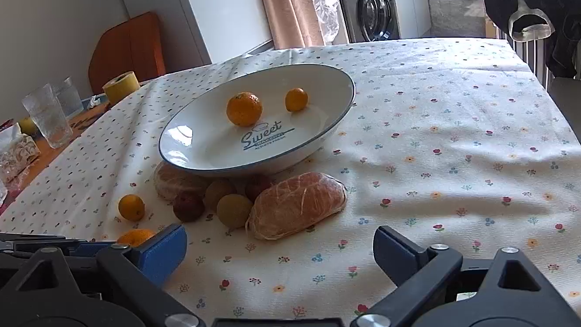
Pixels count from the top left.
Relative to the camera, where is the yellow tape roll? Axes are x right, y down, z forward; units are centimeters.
[-33.3, -13.8, 64.0]
